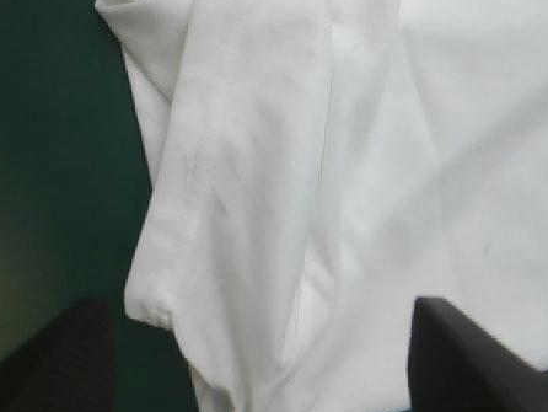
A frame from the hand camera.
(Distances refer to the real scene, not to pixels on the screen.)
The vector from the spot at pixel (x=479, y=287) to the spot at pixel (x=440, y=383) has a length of 199 millimetres.
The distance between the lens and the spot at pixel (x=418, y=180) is 283 millimetres.
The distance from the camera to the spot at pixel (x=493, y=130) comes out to 286 millimetres.
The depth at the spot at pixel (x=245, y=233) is 259 millimetres.
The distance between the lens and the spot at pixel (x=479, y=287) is 291 millimetres.
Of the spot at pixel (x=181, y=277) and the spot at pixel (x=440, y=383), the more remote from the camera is the spot at pixel (x=181, y=277).
